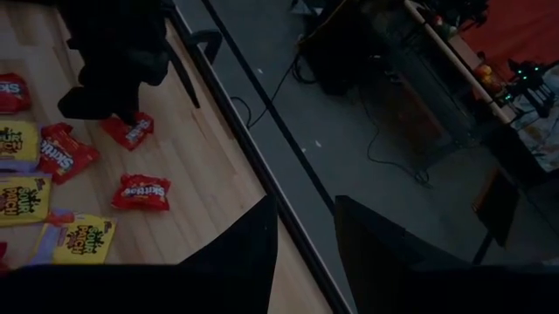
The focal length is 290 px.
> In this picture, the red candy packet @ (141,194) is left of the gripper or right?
left
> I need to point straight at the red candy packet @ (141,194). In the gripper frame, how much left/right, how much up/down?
left by 0.224 m / down by 0.146 m
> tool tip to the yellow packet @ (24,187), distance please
about 0.421 m
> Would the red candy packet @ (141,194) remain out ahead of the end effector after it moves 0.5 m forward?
nope
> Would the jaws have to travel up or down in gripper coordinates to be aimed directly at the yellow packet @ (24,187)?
down
